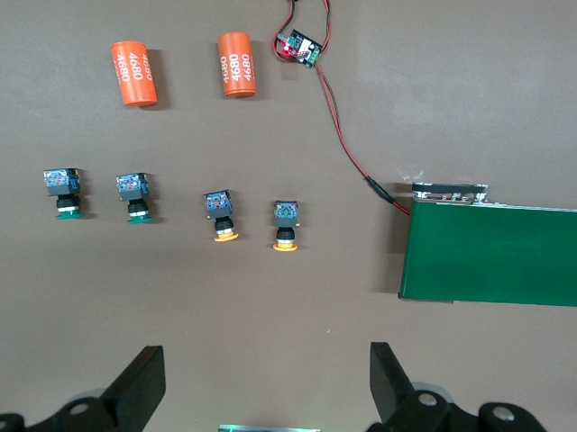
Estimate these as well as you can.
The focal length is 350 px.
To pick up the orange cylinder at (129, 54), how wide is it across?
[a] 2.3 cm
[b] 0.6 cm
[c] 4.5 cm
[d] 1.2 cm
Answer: [c] 4.5 cm
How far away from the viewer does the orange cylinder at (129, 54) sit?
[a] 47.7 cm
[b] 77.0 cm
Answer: [a] 47.7 cm
